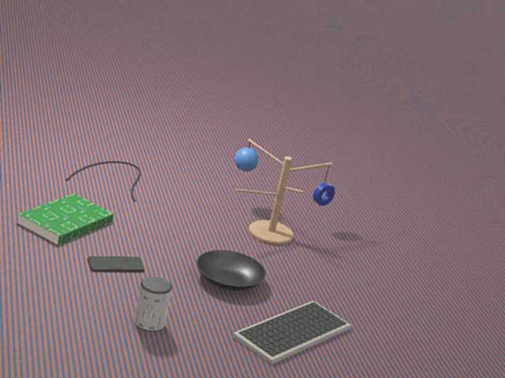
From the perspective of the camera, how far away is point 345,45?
4.995 m

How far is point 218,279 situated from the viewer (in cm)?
267.1

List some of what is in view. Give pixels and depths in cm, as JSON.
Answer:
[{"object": "keyboard", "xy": [291, 331], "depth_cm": 248.3}, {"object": "ball", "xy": [246, 159], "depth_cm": 299.3}]

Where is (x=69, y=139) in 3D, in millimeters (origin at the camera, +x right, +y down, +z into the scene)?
(-592, -159, 3303)

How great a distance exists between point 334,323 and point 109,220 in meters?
0.703

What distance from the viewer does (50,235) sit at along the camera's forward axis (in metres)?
2.680

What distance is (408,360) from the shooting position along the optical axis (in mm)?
2504

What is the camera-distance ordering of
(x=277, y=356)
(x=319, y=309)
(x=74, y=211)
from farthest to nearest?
(x=74, y=211) > (x=319, y=309) > (x=277, y=356)

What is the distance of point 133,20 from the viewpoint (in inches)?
183.37

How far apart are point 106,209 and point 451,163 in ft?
4.929

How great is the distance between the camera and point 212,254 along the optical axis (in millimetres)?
2728

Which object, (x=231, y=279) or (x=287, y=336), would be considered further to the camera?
(x=231, y=279)

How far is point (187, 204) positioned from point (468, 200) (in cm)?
104.3

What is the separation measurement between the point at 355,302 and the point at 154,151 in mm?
971

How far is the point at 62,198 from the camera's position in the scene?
286.0 cm

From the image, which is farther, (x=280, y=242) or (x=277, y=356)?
(x=280, y=242)

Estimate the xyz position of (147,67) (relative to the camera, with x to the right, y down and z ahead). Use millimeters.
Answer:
(-420, -490, 4109)

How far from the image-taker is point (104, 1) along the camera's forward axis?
4.844 meters
